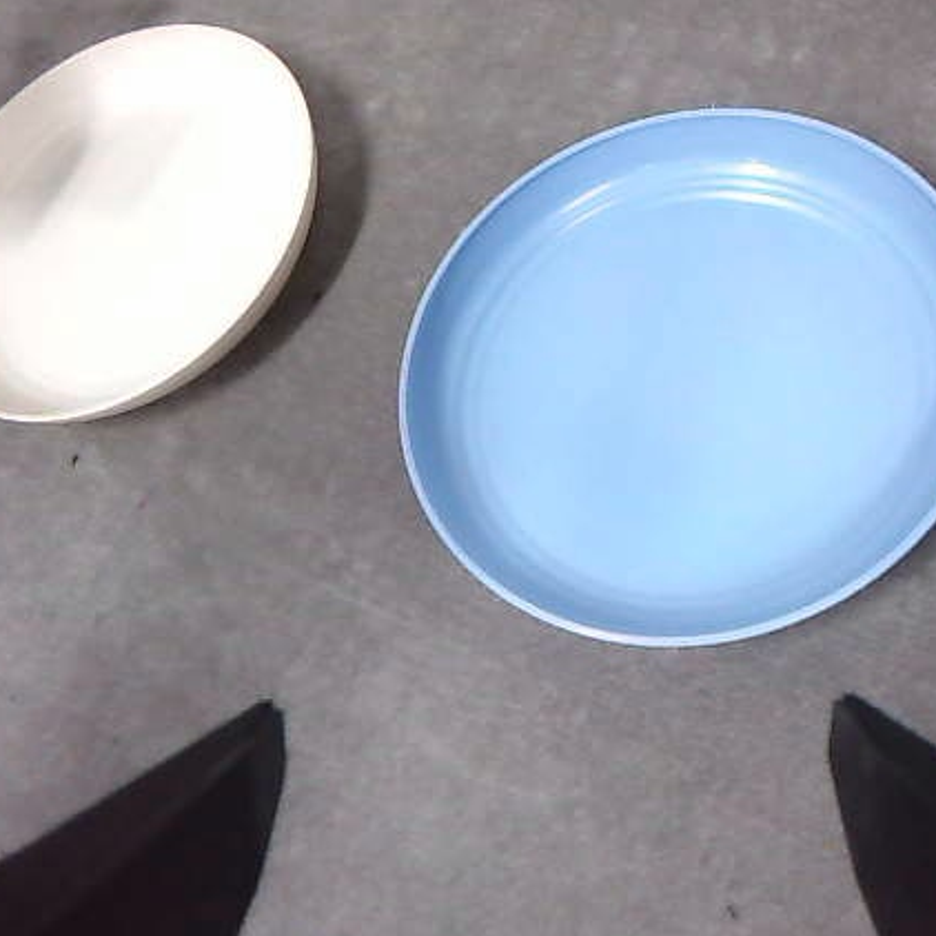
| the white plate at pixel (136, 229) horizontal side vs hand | left |
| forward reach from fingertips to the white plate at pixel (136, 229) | 0.360m |
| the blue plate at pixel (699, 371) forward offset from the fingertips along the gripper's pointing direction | 0.243m |
